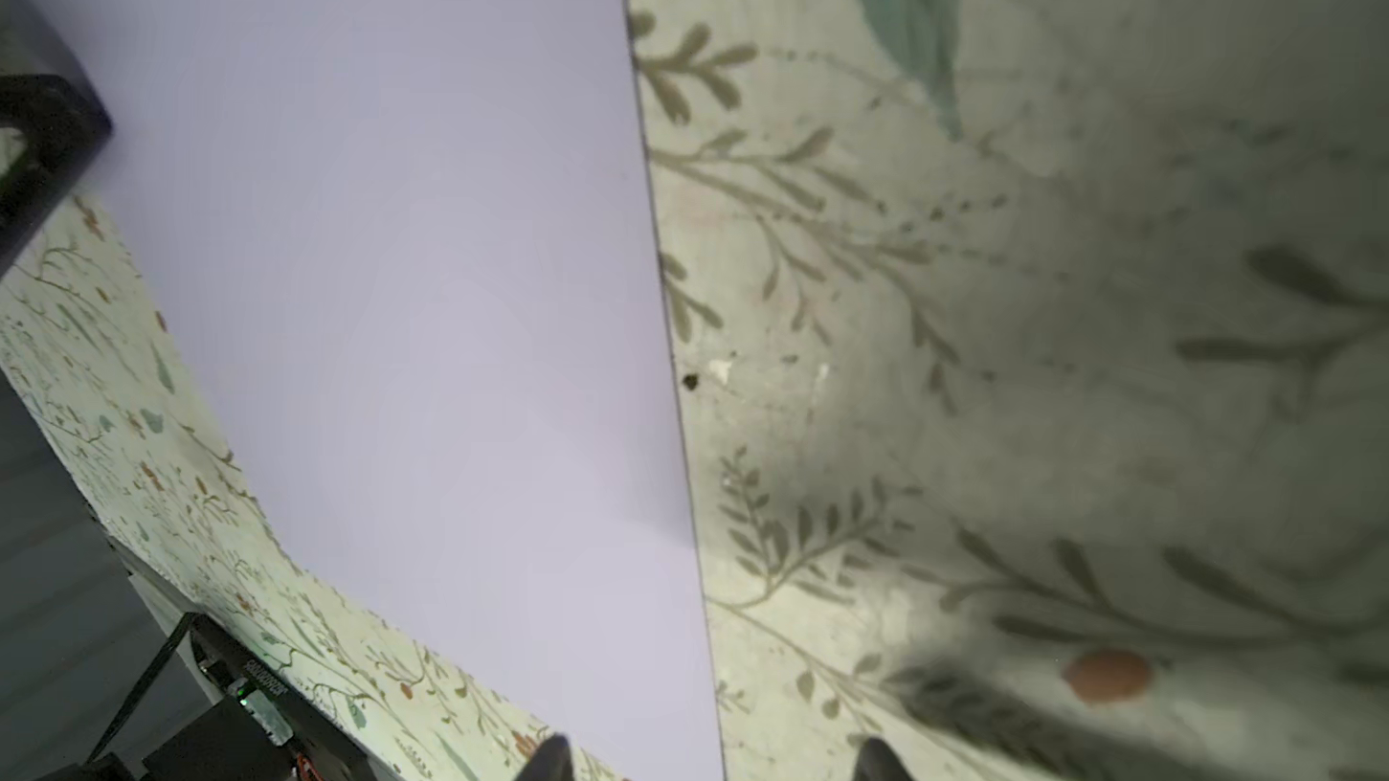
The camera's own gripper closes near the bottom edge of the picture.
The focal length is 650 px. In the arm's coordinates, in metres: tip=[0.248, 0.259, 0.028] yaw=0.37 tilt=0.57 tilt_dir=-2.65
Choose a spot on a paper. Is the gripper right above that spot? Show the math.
Paper: pixel (341, 24)
Where the gripper would land: (790, 666)
Error right in the image ≈ -0.077 m
Error up in the image ≈ 0.089 m
Image right, in the arm's axes = (cos(yaw), sin(yaw)) = (cos(0.37), sin(0.37)) = (0.932, 0.362)
Image up, in the arm's axes = (-sin(yaw), cos(yaw)) = (-0.362, 0.932)
Move = error right · image right + error up · image up = -0.077 · (0.932, 0.362) + 0.089 · (-0.362, 0.932) = (-0.104, 0.055) m
Goal = tip + move = (0.248, 0.259) + (-0.104, 0.055) = (0.144, 0.314) m
Length of the move = √((-0.104)² + 0.055²) = 0.118 m
Lined up (within 0.02 m)? 0.118 ≥ 0.02, so no
